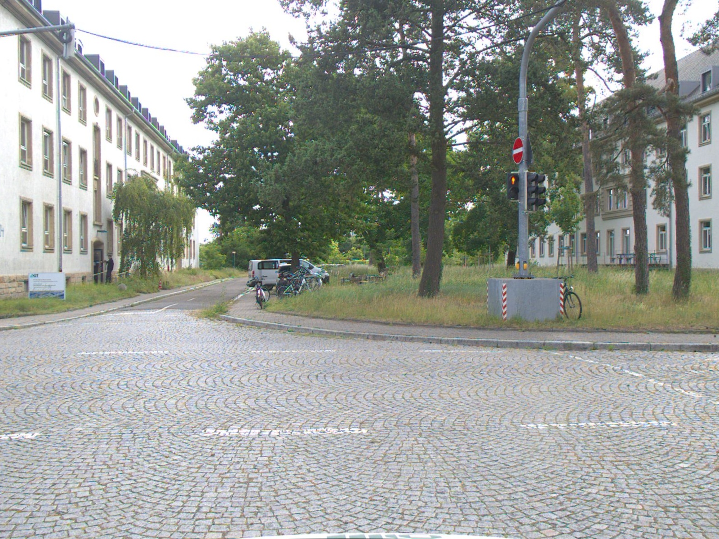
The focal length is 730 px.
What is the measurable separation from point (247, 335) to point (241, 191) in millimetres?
20581

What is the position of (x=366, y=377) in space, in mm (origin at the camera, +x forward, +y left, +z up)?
(9780, -99, -1382)

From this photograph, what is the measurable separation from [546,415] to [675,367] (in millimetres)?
4177

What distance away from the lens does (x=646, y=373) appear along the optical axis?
9896mm

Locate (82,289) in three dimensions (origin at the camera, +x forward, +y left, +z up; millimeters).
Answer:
(33576, 12897, -897)

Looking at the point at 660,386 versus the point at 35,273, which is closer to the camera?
the point at 660,386

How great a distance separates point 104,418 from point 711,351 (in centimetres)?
1078

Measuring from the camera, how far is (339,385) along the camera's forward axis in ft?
29.8

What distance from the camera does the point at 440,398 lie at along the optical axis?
27.0 ft

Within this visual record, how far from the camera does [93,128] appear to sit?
42.6 m

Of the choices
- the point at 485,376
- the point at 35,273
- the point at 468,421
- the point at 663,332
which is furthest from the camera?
the point at 35,273

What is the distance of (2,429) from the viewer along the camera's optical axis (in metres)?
6.80

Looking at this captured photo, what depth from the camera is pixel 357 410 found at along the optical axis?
25.0 ft

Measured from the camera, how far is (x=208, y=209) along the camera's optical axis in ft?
114

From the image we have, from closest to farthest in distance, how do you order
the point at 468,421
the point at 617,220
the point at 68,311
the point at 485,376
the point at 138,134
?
the point at 468,421 → the point at 485,376 → the point at 68,311 → the point at 138,134 → the point at 617,220

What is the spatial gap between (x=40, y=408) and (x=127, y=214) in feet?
136

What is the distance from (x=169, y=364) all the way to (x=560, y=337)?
26.3ft

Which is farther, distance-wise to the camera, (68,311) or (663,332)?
(68,311)

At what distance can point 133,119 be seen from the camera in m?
52.9

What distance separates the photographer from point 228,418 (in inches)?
285

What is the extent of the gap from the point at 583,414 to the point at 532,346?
706 centimetres

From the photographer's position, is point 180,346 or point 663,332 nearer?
point 180,346

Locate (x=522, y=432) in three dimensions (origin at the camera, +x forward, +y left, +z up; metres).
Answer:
(6.75, -1.51, -1.44)
